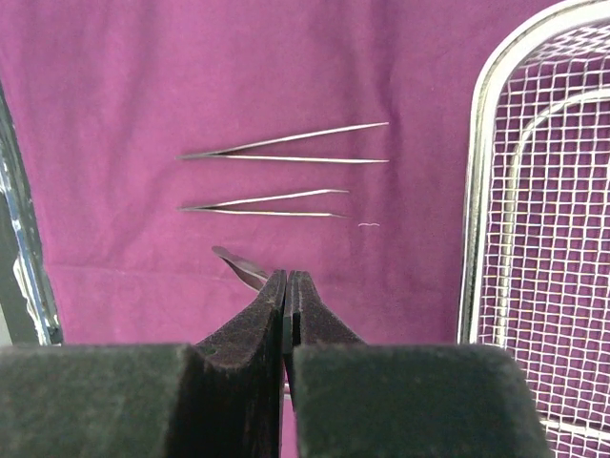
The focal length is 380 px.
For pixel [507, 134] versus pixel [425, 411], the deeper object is pixel [507, 134].
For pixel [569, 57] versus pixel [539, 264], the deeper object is pixel [539, 264].
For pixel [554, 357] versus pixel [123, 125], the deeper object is pixel [123, 125].
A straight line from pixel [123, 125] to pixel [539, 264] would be 10.0 inches long.
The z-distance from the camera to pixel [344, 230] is 7.9 inches.
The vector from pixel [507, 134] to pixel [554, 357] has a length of 4.1 inches.
